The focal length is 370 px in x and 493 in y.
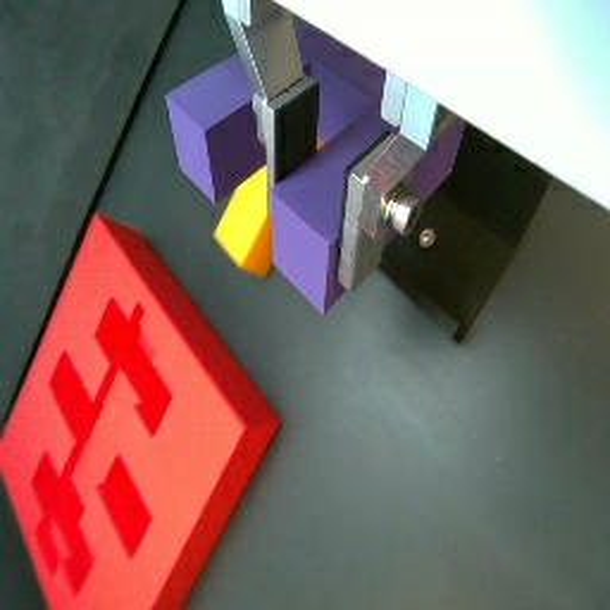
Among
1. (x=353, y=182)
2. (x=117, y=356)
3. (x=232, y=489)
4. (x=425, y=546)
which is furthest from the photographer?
(x=117, y=356)

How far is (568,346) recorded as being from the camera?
22.3cm

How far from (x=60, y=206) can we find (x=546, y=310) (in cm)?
48.7

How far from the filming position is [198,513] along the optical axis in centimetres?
26.8

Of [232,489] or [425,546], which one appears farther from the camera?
[232,489]

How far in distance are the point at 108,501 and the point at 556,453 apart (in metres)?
0.34

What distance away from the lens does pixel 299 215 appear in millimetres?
144

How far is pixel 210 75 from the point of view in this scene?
0.625 feet

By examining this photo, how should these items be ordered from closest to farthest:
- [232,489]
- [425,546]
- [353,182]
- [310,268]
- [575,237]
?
[353,182], [310,268], [575,237], [425,546], [232,489]

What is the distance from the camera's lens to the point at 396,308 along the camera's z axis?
27.2 cm

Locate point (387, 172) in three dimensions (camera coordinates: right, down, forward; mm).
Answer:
(28, -32, 118)

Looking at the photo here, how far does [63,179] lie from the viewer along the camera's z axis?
0.43 meters

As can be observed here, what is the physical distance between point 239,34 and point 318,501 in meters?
0.24

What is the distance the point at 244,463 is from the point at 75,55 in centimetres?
37.1

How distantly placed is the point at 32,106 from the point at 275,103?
397mm

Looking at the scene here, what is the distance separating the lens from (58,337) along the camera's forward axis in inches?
14.41

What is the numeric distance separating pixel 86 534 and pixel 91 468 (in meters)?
0.04

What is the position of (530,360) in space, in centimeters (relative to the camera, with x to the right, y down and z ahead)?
(14.5, 2.5, 23.1)

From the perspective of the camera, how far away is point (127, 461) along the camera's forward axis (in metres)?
0.31

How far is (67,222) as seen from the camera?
1.444 ft

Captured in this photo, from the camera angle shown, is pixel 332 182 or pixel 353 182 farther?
pixel 332 182

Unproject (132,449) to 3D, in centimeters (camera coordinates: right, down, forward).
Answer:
(-13.6, 8.7, 30.5)

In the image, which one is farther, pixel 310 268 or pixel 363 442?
pixel 363 442
